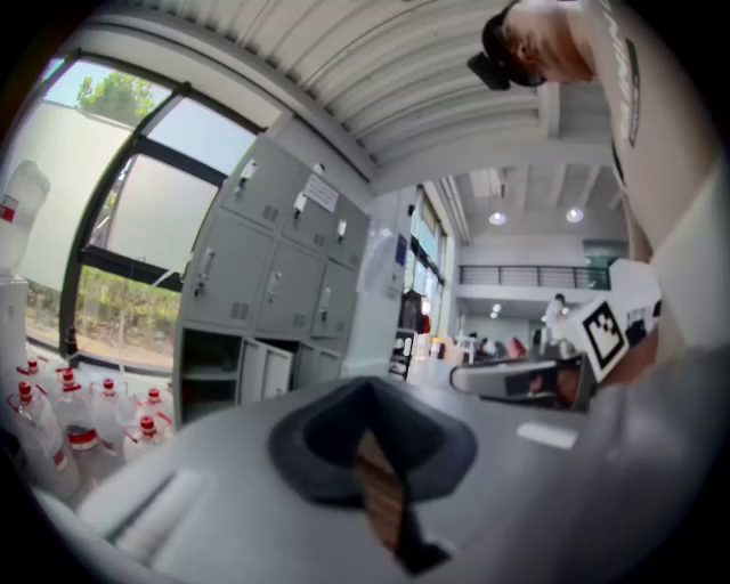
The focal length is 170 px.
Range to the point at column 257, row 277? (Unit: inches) 26.1 inches.
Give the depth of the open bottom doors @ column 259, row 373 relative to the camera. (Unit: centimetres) The camera is 58.1 centimetres from the open bottom doors @ column 259, row 373.
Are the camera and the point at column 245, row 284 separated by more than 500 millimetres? Yes.
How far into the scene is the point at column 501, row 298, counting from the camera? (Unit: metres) 5.029 metres from the camera.
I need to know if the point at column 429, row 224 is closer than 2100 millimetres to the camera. No.
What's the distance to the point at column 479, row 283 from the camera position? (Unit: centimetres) Roughly 573.1 centimetres.
